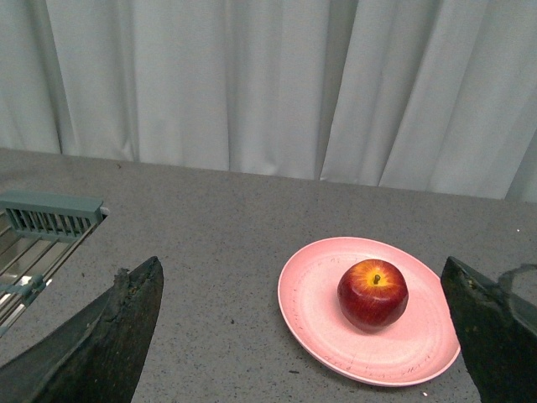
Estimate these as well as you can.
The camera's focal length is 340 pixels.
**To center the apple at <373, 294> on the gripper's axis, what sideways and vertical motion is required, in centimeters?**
10.8cm right; 20.5cm down

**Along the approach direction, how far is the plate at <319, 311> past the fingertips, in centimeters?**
Approx. 22.5cm

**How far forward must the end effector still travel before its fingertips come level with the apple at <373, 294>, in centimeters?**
Approx. 19.5cm

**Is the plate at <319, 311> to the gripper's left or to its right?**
Right

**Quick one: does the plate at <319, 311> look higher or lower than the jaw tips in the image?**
Lower

